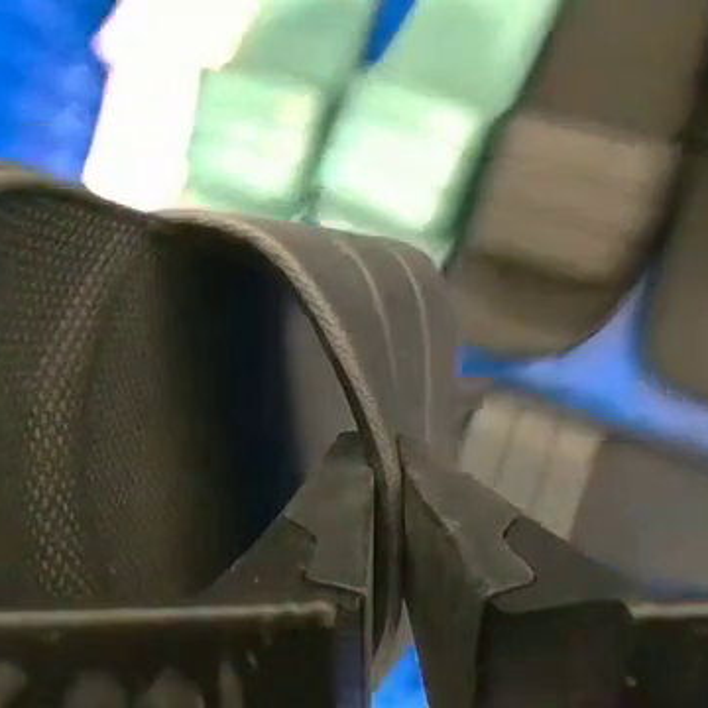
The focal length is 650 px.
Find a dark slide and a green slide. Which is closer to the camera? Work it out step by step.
Dark slide: pixel (583, 158), depth ≈ 33.6 cm
Green slide: pixel (268, 97), depth ≈ 40.2 cm
Depths: 33.6 < 40.2
Answer: dark slide
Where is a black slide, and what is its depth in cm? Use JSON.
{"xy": [671, 514], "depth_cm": 34.9}
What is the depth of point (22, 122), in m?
0.446
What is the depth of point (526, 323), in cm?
38.1
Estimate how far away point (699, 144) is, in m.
0.346
